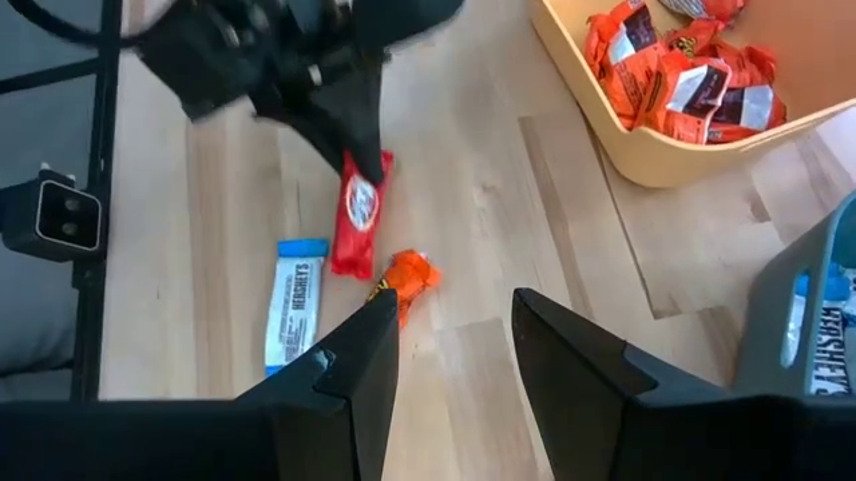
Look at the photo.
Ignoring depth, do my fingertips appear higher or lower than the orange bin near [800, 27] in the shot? In the shot, the fingertips appear lower than the orange bin near [800, 27].
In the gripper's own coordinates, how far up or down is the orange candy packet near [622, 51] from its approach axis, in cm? Move 7.0 cm up.
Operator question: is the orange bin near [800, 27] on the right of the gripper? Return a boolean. true
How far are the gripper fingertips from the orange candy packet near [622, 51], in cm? 23.2 cm from the fingertips.
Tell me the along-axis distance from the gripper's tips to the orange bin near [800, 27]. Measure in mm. About 191 mm along the axis.
